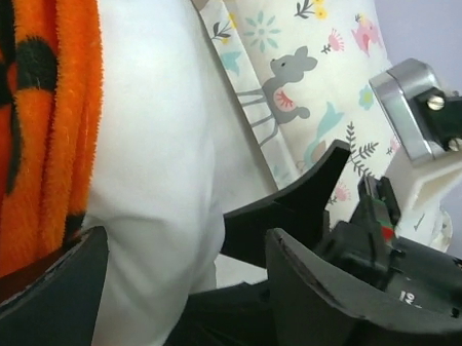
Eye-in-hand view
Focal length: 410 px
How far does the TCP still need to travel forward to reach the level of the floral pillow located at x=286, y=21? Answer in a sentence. The gripper's remaining advance to be level with the floral pillow located at x=286, y=21 is 31.4 cm.
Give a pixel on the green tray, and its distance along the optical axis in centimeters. I can't spot any green tray.
